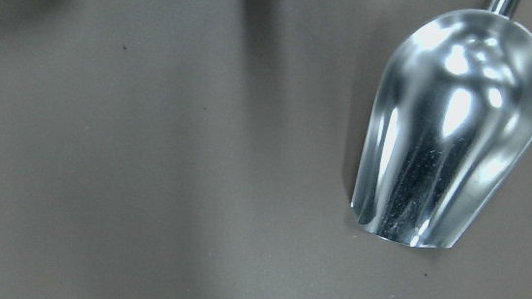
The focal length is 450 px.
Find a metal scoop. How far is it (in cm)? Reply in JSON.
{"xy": [460, 105], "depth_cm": 27.2}
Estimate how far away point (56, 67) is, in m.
0.29
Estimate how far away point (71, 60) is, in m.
0.29
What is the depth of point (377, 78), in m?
0.30
